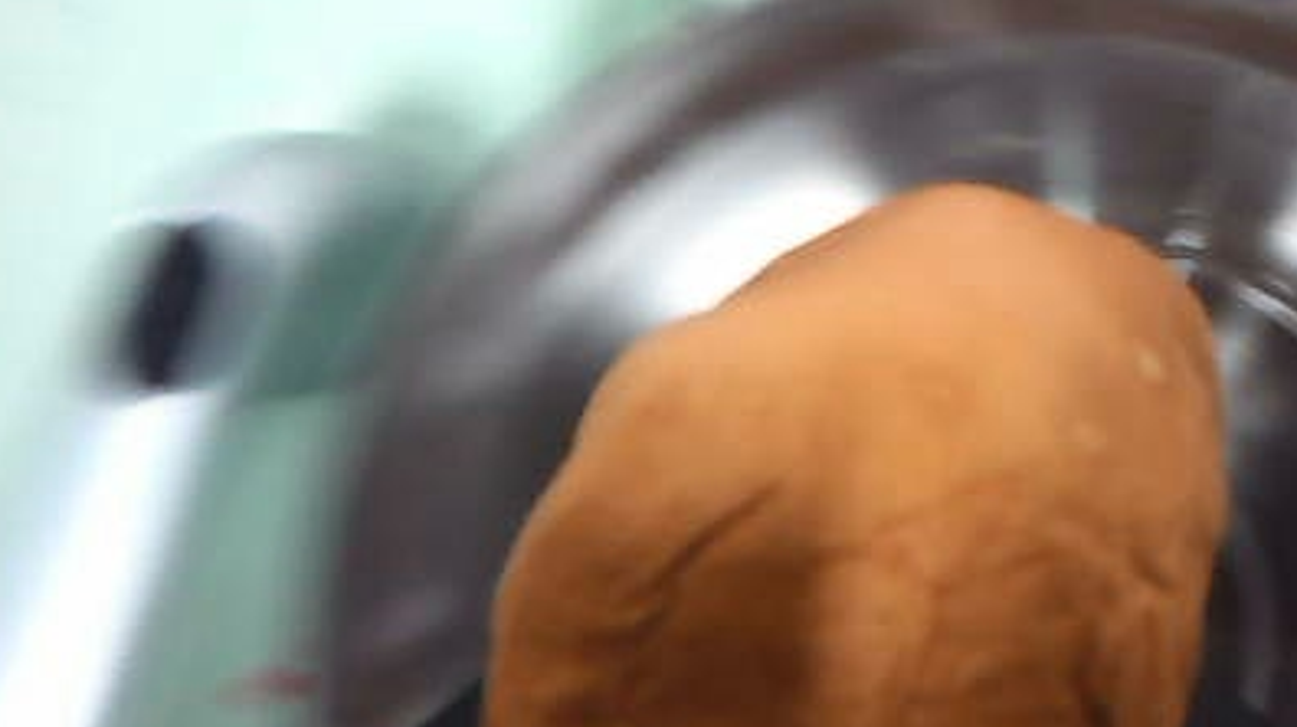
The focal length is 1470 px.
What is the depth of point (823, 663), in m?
0.08
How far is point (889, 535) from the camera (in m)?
0.08
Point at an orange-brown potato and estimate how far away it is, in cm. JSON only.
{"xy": [846, 617], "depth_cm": 8.1}
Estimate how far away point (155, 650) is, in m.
0.19
